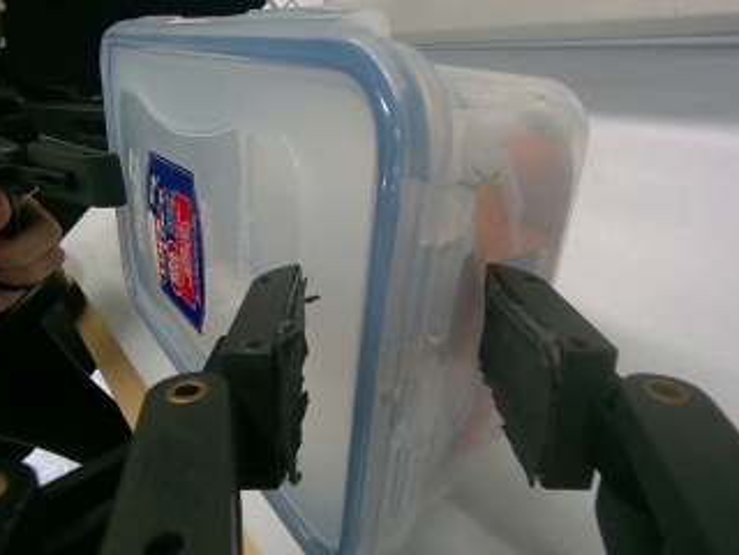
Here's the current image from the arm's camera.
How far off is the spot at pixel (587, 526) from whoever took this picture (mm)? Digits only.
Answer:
151
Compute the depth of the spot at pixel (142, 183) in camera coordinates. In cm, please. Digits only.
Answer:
22.2
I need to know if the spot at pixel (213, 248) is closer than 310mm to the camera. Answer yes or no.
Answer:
yes
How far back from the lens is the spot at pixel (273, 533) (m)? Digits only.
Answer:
0.203
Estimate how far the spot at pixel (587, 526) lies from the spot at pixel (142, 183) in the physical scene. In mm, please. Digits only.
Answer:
215
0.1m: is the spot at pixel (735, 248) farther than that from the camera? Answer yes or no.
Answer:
yes
